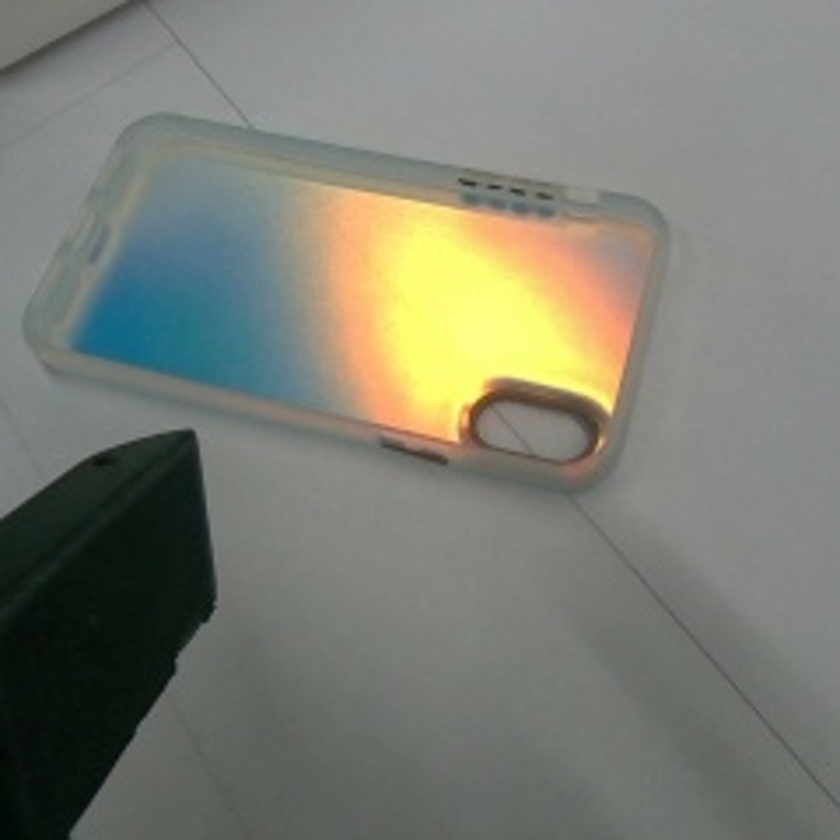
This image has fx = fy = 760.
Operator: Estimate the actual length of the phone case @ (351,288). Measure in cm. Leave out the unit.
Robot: 14.9
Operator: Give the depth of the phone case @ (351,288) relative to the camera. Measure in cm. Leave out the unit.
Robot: 18.9
